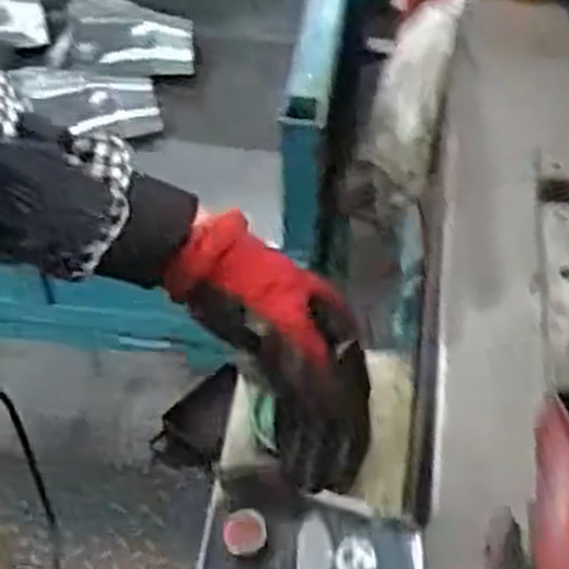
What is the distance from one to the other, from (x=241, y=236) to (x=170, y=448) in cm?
129.9

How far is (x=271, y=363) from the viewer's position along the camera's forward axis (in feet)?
1.756

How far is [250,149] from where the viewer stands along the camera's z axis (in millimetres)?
1509

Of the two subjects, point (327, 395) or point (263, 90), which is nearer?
point (327, 395)

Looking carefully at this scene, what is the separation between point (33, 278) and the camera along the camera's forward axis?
121.1cm

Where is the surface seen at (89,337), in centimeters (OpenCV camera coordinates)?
(-24.8, 6.7, 125.9)

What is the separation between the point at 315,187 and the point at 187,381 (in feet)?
1.545

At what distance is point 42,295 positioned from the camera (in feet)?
4.025

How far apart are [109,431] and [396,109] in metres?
0.984

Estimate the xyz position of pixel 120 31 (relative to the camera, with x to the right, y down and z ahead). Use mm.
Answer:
(-248, -383, 1486)

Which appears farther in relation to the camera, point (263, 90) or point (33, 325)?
point (263, 90)

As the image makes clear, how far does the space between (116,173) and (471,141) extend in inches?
20.80

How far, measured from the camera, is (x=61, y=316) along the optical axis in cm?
124.7

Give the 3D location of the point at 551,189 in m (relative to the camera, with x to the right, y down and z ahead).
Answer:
(0.219, -0.077, 0.784)

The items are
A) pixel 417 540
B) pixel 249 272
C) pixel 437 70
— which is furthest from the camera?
pixel 437 70

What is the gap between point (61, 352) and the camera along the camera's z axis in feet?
6.055

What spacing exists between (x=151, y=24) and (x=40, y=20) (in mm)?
186

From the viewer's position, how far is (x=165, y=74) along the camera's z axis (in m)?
1.530

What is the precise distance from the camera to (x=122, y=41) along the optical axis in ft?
4.897

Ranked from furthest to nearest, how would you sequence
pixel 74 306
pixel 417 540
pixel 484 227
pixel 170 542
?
pixel 170 542 > pixel 74 306 > pixel 484 227 > pixel 417 540

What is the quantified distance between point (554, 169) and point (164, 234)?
1.444ft

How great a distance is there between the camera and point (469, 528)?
1.948 feet
